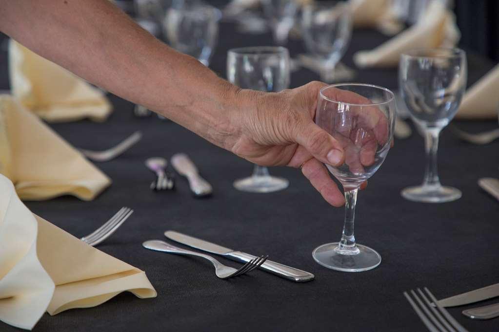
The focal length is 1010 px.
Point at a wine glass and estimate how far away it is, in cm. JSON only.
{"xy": [360, 162], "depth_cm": 85.3}
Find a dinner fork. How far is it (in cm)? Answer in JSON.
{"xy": [218, 265], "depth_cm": 86.3}
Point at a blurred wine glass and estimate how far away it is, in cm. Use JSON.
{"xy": [431, 108], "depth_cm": 103.5}
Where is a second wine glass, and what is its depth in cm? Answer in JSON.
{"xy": [260, 79], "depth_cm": 109.8}
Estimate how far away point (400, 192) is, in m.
1.061
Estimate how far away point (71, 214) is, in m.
1.015
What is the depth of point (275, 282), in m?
0.837
